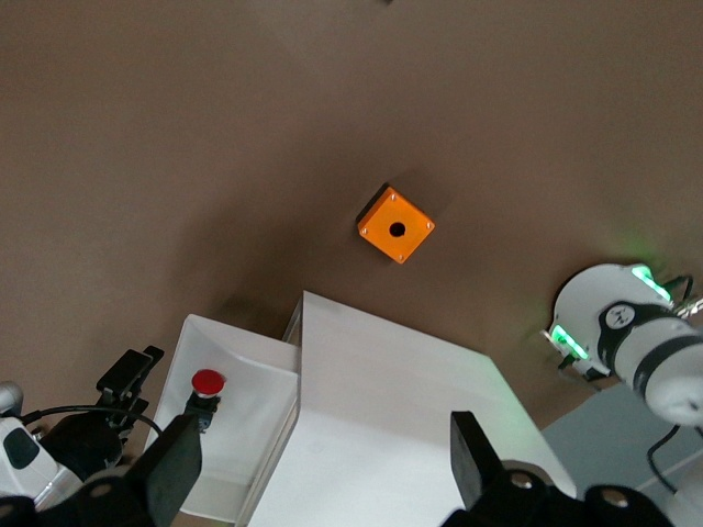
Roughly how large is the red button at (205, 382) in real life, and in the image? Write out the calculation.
Real size: about 4.1 cm
Edges: (192, 378), (223, 388)
Apparent size = sqrt((223 - 192)^2 + (388 - 378)^2) = 33 px
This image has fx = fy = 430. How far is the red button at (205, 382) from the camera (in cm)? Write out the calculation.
Depth = focal length * real size / apparent size = 430 * 4.1 / 33 = 53.4 cm
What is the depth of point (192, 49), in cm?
52.5
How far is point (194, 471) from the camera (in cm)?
14.5
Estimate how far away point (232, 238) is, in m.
0.64
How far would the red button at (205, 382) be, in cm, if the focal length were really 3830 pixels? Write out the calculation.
Depth = focal length * real size / apparent size = 3830 * 4.1 / 33 = 475.8 cm
